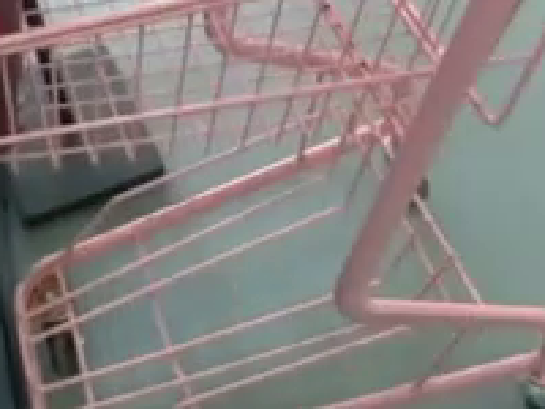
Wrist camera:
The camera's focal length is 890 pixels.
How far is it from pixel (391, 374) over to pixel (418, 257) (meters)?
0.20 meters
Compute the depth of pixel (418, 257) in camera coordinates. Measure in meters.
1.29 meters
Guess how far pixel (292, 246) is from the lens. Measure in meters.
1.29 meters
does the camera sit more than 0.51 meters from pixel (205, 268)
yes
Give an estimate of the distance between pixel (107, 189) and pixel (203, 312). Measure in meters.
0.24 meters
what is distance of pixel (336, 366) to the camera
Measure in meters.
1.16 meters
